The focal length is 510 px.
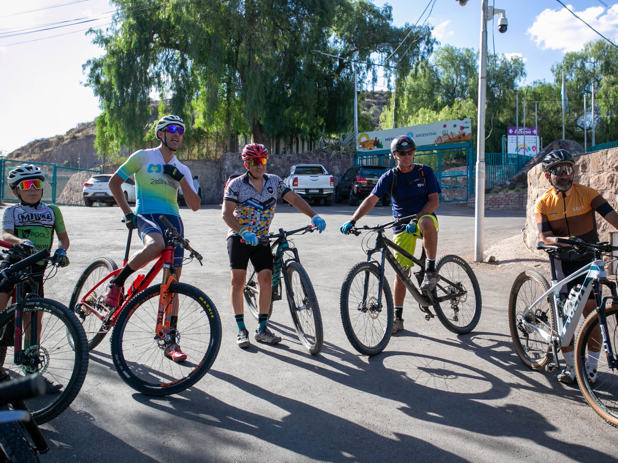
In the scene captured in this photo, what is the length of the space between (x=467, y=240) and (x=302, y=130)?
2009 cm

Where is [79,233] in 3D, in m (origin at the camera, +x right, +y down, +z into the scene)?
(-5.43, 0.05, 12.20)

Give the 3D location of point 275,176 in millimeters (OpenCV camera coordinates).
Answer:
(-337, -559, 5161)

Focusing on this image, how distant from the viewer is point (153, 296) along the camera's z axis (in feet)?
12.3

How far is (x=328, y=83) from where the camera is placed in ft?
99.2

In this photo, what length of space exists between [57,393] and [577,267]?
390cm

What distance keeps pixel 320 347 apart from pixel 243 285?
3.11ft

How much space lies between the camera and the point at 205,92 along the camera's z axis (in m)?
26.0

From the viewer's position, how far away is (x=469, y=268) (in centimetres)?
548

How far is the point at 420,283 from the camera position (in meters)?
5.35

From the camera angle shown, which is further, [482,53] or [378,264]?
[482,53]

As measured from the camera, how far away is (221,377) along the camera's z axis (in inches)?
162

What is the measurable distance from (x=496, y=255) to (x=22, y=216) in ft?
26.5

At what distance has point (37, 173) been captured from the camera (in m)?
4.16

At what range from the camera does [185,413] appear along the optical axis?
3.46 metres

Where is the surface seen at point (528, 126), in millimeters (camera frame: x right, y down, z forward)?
(24700, -11820, 56963)

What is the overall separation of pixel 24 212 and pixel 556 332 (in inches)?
168

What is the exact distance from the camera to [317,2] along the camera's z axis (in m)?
26.7

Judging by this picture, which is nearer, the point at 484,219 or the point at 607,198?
the point at 607,198

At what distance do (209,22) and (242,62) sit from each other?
2.41 metres

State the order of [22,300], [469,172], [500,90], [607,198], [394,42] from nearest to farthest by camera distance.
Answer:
[22,300]
[607,198]
[469,172]
[394,42]
[500,90]

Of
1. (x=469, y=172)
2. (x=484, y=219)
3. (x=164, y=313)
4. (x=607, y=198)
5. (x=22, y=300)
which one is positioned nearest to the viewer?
(x=22, y=300)

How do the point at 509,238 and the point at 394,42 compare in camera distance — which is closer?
the point at 509,238
